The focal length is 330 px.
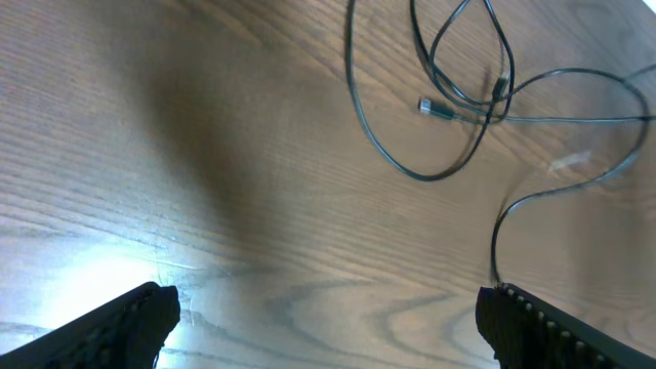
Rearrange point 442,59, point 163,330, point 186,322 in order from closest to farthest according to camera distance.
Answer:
1. point 163,330
2. point 186,322
3. point 442,59

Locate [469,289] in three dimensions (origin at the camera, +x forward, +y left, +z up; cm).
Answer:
(39.4, -16.7, -12.4)

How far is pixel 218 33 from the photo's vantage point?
266mm

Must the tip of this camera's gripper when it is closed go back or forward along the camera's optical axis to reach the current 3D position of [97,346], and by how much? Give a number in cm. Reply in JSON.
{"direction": "back", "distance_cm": 3.2}

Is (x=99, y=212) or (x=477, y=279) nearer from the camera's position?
(x=99, y=212)

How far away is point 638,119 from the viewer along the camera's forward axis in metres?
0.558

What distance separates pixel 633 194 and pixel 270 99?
634 mm

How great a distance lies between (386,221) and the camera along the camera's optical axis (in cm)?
34.0

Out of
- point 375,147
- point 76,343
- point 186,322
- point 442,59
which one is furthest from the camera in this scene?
point 442,59

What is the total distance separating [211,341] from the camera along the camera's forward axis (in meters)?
0.268

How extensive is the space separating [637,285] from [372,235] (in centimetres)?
55.7

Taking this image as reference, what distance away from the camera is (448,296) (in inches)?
14.95

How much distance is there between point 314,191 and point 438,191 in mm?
149

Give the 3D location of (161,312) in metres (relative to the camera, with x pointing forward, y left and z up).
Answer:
(0.086, 0.044, -0.033)

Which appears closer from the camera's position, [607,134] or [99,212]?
[99,212]

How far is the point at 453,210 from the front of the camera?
380 mm

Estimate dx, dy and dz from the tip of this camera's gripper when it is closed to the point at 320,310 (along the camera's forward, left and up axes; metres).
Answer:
(0.215, 0.008, -0.083)

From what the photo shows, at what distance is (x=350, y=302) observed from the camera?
32.4 cm

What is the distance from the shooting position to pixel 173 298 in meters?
0.096

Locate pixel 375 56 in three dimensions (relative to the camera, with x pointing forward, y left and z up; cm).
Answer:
(33.0, -4.5, 12.7)

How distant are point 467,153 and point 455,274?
0.141 metres

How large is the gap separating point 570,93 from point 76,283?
609 mm

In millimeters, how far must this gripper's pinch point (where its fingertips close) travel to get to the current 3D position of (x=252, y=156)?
204

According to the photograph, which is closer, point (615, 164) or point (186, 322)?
point (186, 322)

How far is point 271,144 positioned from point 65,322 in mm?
194

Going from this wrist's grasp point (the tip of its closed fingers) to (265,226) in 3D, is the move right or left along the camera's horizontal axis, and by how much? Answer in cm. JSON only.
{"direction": "left", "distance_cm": 5.4}

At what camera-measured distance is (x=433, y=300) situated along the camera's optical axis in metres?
0.370
